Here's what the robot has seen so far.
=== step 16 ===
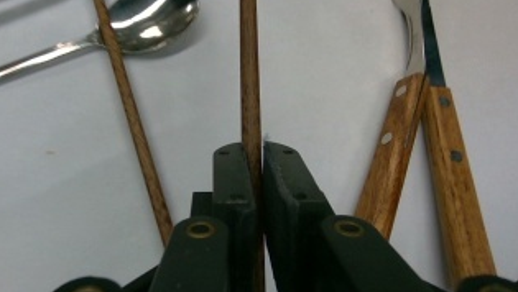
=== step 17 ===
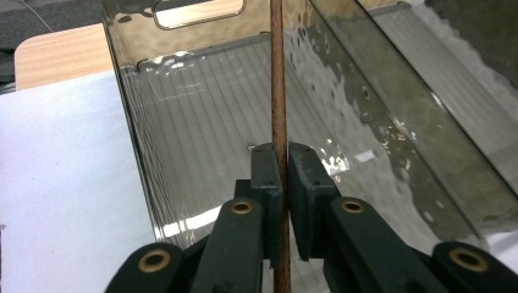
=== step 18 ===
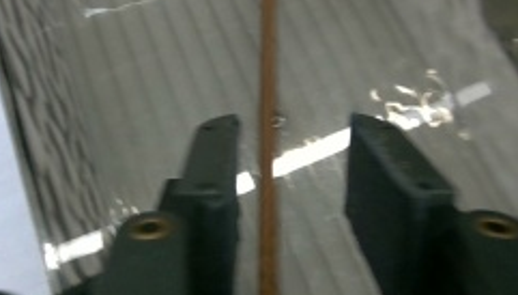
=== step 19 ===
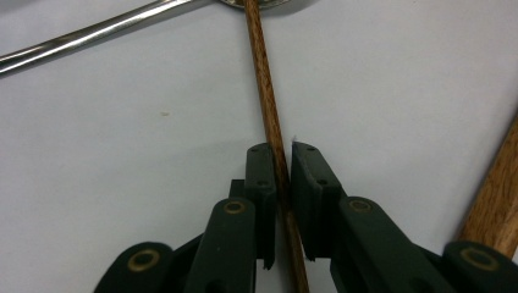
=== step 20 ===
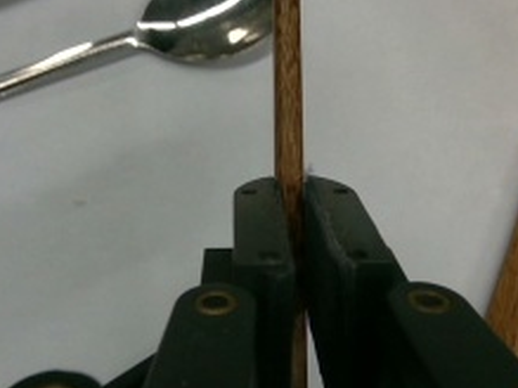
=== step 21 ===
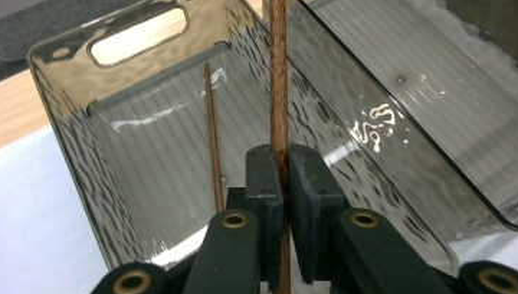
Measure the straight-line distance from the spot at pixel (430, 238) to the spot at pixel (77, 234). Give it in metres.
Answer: 0.245
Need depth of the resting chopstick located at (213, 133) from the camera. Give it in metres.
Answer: 0.269
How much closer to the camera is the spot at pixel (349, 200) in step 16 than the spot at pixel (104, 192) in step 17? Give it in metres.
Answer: 0.044
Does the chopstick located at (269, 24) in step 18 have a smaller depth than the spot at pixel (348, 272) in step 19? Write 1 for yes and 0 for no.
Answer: 0
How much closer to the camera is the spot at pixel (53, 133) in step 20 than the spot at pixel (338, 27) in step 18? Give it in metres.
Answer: 0.053
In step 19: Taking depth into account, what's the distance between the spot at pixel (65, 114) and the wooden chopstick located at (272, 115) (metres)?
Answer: 0.088
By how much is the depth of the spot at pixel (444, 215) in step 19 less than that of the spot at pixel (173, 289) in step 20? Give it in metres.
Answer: 0.043
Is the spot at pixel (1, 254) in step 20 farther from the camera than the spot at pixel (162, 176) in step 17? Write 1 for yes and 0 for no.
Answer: 0
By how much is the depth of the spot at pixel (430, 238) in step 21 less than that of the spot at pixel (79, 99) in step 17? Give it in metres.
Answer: 0.078
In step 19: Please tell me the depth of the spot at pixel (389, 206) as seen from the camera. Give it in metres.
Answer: 0.111
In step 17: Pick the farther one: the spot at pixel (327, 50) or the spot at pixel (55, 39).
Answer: spot at pixel (55, 39)
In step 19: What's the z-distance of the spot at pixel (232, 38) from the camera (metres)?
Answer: 0.117
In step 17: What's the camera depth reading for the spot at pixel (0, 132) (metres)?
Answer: 0.225
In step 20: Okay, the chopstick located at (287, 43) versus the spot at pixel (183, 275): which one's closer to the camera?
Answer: chopstick located at (287, 43)
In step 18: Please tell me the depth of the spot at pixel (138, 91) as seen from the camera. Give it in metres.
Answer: 0.200
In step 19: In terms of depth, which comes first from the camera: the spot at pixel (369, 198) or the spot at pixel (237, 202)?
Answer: spot at pixel (237, 202)
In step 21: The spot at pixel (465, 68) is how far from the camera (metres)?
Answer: 0.295
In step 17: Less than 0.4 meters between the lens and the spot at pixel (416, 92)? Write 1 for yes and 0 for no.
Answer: 1
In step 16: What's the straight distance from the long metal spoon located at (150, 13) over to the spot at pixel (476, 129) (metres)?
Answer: 0.169
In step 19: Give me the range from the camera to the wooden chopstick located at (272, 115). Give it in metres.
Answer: 0.112
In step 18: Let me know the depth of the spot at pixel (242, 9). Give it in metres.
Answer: 0.214
